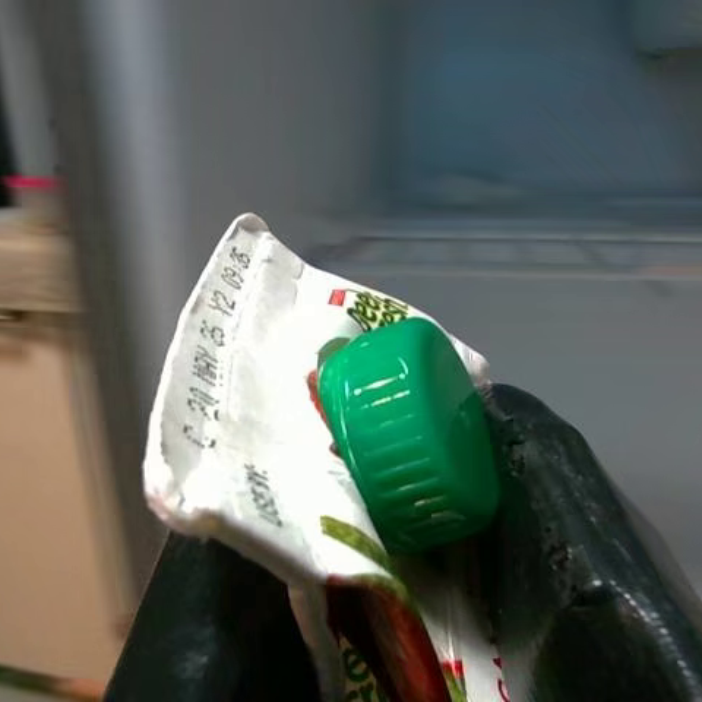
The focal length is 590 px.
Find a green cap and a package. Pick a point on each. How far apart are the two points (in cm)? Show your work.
Green cap: at (399, 398), depth ≈ 6.8 cm
Package: at (243, 416), depth ≈ 6.5 cm
Gap in the image plane ≈ 1.8 cm
Depth gap = 6.8 - 6.5 = 0.3 cm
Total distance = √(gap in the image plane² + depth gap²) = √(1.8² + 0.3²) = 1.8 cm
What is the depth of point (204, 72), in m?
0.165
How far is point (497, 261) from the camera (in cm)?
26.6
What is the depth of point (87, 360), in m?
0.174
